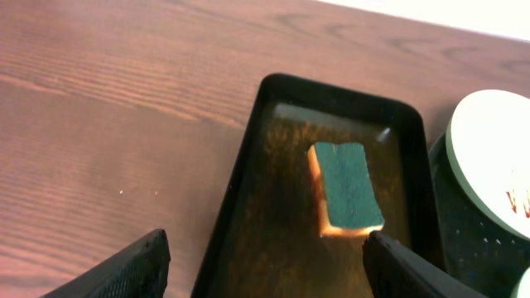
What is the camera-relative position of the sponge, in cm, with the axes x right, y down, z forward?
[7.2, 5.8, 23.2]
